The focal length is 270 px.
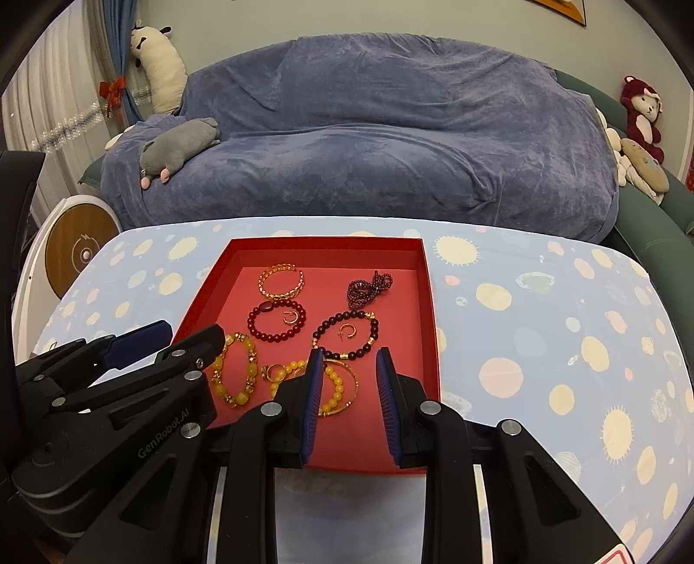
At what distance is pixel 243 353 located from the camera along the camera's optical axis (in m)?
0.262

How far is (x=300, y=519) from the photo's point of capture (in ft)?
0.502

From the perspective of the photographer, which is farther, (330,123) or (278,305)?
(330,123)

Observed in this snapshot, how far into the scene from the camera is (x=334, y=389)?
0.231 metres

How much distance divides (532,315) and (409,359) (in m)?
0.167

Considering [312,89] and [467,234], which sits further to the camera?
[312,89]

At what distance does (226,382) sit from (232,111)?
1421 mm

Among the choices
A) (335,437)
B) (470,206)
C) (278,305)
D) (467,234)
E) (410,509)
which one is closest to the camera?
(410,509)

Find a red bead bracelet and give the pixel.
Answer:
[276,323]

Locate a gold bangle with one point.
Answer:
(349, 384)

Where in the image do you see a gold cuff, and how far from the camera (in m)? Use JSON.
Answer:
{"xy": [282, 282], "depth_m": 0.328}

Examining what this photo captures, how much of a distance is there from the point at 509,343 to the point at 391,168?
0.651m

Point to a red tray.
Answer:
[423,282]

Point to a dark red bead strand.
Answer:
[369, 287]

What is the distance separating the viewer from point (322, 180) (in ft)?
2.535

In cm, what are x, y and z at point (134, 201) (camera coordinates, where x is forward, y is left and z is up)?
(84.4, 93.3, 39.3)

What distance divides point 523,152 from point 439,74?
20.10 inches

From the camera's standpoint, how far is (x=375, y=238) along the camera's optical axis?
30.1cm

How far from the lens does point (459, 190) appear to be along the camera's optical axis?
73.4 cm

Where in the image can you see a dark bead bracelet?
(346, 336)

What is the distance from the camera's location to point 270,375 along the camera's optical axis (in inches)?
9.57

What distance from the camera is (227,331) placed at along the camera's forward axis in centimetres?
28.3

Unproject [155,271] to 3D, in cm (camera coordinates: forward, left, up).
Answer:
(37.5, 33.3, 3.5)
